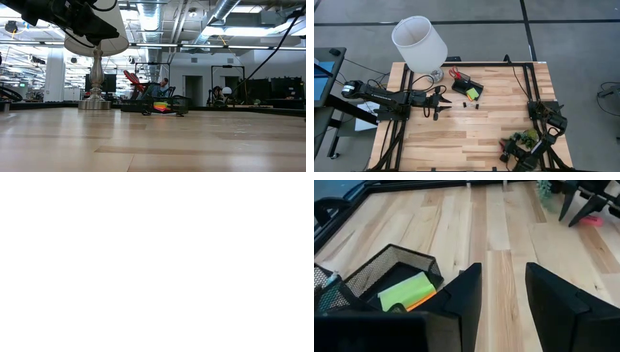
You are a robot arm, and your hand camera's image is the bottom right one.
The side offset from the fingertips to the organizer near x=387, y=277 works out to 7.2 inches to the left.
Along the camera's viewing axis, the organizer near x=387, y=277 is 14.4 inches out.
